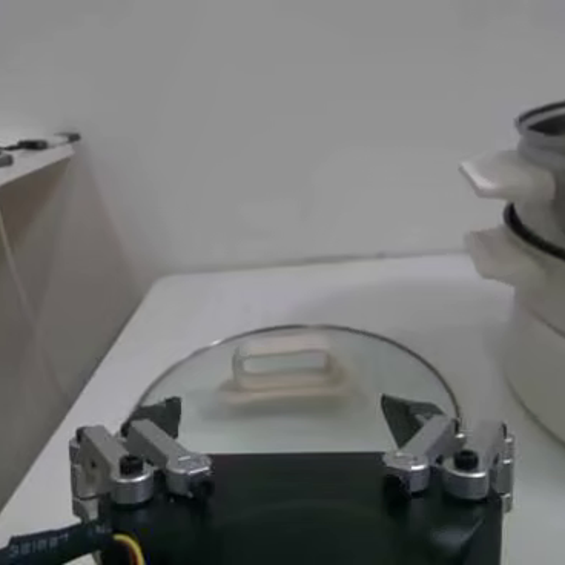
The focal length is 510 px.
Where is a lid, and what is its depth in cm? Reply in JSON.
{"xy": [280, 389], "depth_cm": 42.0}
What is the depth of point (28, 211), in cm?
76.6
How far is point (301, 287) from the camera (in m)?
0.666
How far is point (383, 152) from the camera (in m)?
0.672
